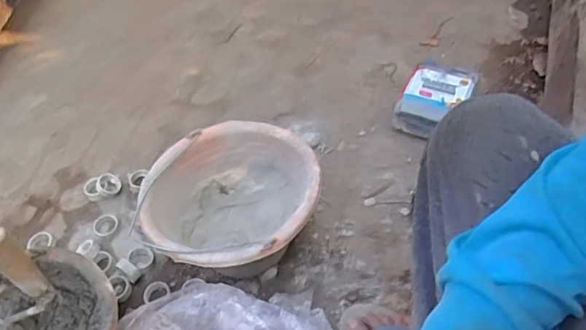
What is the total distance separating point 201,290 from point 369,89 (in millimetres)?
564

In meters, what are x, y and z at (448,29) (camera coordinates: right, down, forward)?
(0.347, -0.301, 1.179)

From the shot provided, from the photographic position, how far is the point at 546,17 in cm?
116.2

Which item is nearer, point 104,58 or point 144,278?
point 144,278

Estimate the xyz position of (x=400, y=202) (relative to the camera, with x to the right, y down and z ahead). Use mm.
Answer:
(190, 66, 934)

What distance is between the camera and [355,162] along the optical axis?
0.98 m

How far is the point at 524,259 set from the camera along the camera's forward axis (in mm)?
345

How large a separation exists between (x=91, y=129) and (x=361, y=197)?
571 millimetres

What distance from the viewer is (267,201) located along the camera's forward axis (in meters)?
0.88

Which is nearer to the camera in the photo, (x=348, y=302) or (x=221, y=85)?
(x=348, y=302)

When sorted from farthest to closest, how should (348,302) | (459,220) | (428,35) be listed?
(428,35)
(348,302)
(459,220)

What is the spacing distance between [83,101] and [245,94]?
1.180 ft

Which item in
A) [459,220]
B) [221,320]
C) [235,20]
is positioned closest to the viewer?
[459,220]

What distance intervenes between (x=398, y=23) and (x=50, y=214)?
840 millimetres

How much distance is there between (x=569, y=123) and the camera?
840 millimetres

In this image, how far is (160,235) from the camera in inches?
28.89

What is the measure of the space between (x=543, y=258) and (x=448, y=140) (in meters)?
0.13

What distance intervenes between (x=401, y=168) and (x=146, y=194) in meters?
0.45

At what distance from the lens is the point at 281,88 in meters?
1.10

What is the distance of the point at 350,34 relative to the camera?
1.20 m

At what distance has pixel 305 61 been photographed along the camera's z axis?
1.18 metres

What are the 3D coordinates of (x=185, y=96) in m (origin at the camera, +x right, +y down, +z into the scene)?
(-0.226, -0.145, 1.120)
